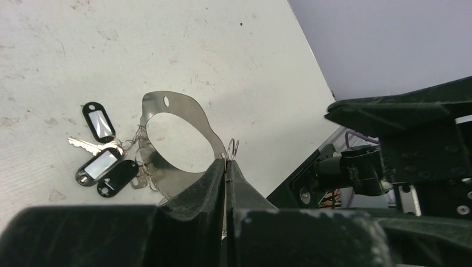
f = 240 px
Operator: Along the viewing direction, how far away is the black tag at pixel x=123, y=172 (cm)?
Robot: Looks like 26.4 cm.
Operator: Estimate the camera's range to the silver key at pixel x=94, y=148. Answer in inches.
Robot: Roughly 10.0 in from the viewpoint.
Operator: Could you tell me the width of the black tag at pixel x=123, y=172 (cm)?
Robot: Roughly 2.2 cm.
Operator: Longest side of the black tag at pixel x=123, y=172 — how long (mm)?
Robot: around 49 mm
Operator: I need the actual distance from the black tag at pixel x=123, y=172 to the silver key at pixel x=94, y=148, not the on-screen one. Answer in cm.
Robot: ~3.9 cm
